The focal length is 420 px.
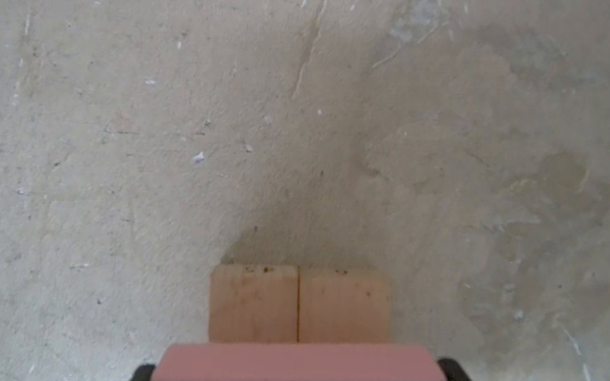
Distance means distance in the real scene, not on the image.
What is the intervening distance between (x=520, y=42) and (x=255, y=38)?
0.083 m

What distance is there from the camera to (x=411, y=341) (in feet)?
0.436

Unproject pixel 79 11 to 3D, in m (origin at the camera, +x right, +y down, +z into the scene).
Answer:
(-0.072, -0.054, 0.126)

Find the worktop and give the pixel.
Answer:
(339,41)

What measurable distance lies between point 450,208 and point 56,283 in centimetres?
12.3

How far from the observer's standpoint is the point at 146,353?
5.15 inches

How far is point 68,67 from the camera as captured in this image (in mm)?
127

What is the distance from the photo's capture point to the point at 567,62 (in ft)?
0.431

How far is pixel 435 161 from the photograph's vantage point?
0.131m

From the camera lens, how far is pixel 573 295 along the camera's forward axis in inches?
5.27

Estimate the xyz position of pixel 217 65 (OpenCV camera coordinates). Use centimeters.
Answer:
(-2.8, -3.7, 12.8)

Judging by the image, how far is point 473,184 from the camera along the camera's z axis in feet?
0.432

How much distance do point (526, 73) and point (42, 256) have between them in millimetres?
160

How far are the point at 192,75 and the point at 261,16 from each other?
0.028m

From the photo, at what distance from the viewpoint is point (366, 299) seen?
117 mm
